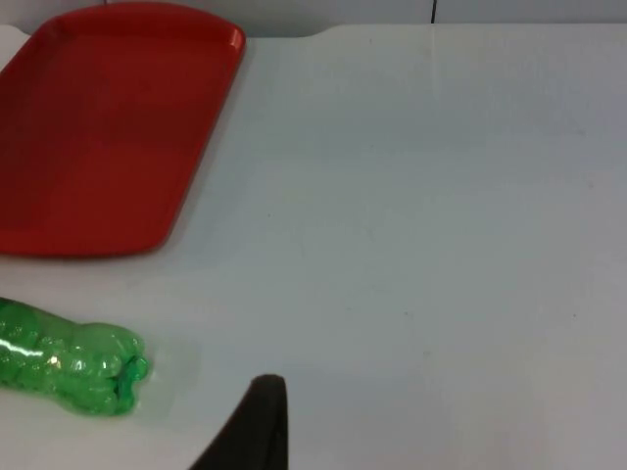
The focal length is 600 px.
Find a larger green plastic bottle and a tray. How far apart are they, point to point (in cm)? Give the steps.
Larger green plastic bottle: pixel (88, 366), depth ≈ 38.9 cm
Tray: pixel (114, 92), depth ≈ 65.2 cm
Offset in the image plane ≈ 25.7 cm
Depth offset = 65.2 - 38.9 = 26.3 cm
Total distance = √(offset in the image plane² + depth offset²) = √(25.7² + 26.3²) = 36.8 cm
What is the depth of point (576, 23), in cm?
70.6
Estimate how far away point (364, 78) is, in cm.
65.5
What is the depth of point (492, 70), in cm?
65.4
